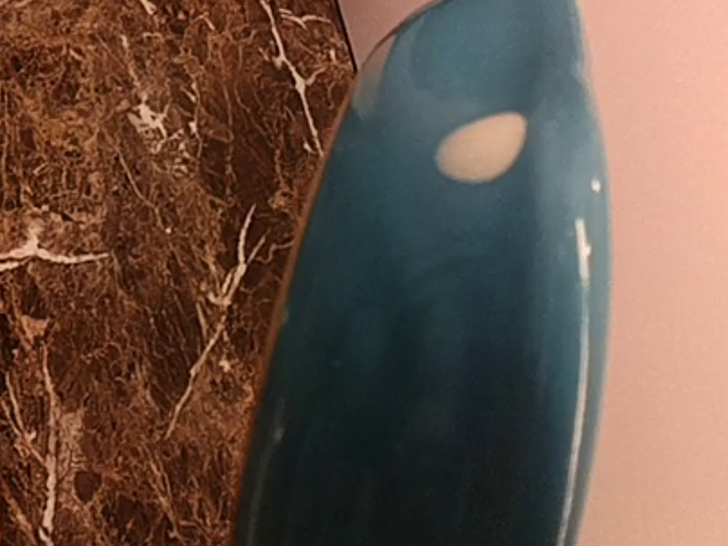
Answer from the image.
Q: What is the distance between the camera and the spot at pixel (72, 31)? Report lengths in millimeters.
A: ~324 mm
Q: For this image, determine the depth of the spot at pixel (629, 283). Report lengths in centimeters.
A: ~47 cm
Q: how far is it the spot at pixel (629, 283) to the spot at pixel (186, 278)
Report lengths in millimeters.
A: ~339 mm
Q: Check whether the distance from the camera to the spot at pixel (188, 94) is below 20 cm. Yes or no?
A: no
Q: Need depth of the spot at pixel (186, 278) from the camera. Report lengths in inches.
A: ~14 in
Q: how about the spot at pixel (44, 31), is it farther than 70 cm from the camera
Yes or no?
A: no
